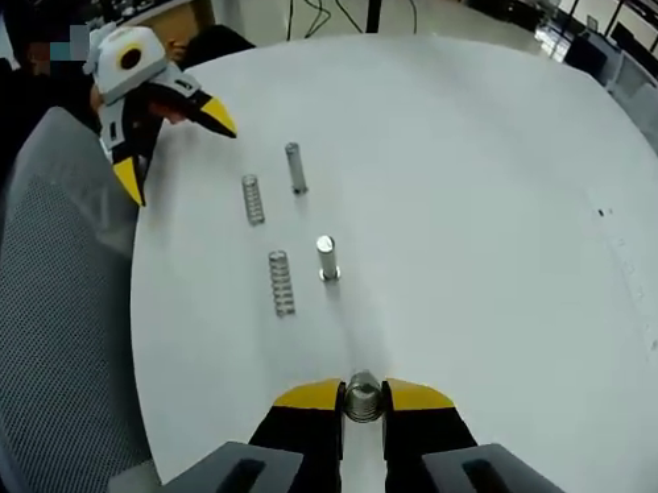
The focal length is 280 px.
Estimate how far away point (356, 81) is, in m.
0.347
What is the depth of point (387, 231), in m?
0.248
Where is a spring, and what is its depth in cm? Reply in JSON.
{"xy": [280, 268], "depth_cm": 23.0}
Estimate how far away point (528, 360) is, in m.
0.202
